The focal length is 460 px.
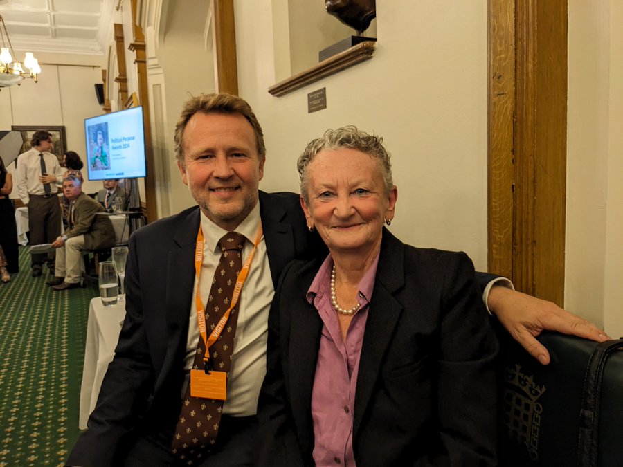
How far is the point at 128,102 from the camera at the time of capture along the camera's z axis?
710 cm

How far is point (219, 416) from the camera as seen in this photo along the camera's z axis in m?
1.41

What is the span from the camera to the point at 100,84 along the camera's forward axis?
10.6m

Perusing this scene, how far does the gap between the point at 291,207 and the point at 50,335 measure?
11.0ft

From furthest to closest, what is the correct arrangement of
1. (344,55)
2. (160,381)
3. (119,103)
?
(119,103) → (344,55) → (160,381)

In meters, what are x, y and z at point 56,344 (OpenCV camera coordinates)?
(-2.11, 0.92, 3.82)

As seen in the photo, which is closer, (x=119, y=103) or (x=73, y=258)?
(x=73, y=258)

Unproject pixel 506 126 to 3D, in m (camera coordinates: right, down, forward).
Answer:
(0.51, -0.28, 1.20)

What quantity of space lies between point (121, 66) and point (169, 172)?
10.1ft

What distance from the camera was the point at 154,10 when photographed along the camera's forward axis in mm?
5090

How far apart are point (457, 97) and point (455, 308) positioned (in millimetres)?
671

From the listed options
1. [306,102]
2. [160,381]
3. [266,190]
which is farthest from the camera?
[266,190]

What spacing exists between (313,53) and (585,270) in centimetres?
191

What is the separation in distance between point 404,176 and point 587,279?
0.67 m

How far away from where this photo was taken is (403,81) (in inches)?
62.5

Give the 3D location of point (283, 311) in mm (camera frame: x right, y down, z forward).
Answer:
(-80, 224, 1319)

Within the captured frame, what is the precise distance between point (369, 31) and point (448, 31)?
3.24 feet

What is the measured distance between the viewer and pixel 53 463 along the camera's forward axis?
2209 millimetres

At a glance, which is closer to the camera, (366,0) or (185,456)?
(185,456)

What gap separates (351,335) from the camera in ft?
3.91

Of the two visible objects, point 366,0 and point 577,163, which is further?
point 366,0

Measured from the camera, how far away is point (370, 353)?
112 cm

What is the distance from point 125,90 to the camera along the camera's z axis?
7.37 meters
